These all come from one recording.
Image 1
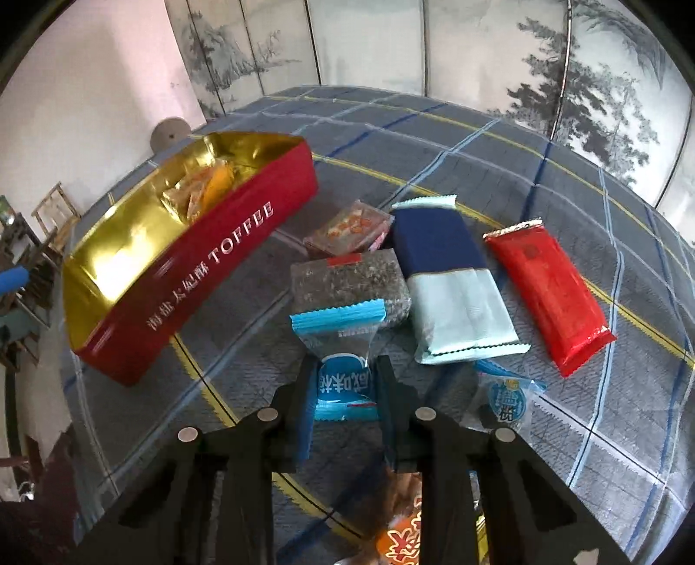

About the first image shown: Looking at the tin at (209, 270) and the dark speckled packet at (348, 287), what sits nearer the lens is the dark speckled packet.
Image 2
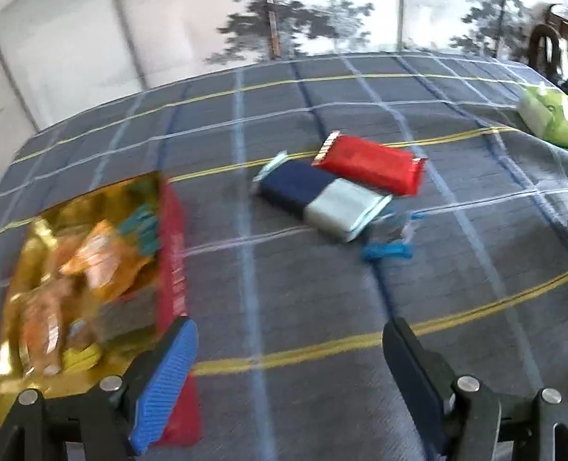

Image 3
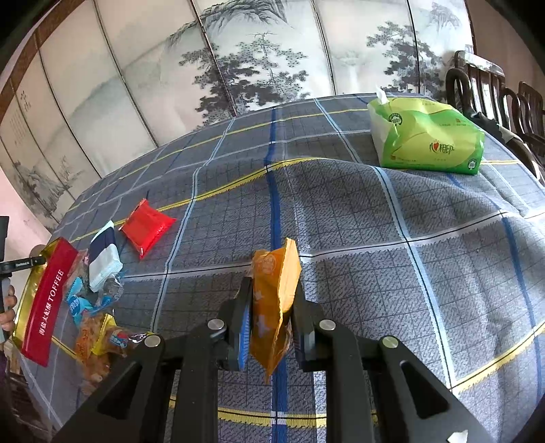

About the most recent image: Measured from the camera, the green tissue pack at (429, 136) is 0.147 m away.
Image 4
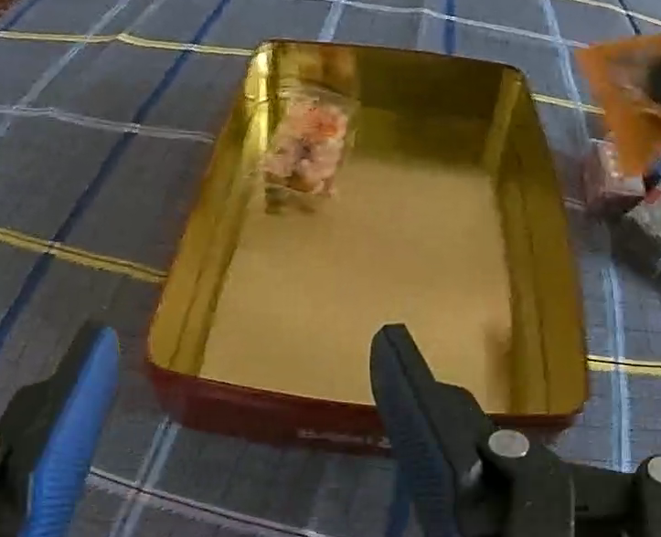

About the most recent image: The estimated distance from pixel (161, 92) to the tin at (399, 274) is 0.223 m.
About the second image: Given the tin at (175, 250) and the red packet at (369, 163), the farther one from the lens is the red packet.
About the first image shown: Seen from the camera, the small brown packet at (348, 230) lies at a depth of 0.159 m.
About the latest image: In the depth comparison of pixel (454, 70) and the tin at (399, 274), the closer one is the tin at (399, 274).
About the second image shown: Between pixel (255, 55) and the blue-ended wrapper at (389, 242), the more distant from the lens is pixel (255, 55).
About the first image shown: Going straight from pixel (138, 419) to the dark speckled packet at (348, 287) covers 0.159 m.
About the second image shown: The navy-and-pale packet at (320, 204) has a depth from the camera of 0.270 m.
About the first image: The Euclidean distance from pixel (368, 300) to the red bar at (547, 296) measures 0.113 m.
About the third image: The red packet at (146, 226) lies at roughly 0.215 m from the camera.
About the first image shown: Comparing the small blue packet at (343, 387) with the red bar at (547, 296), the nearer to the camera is the small blue packet.
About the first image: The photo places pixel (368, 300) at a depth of 0.123 m.
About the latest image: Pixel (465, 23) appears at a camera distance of 0.464 m.
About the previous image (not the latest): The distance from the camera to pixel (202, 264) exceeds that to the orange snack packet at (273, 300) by 0.084 m.
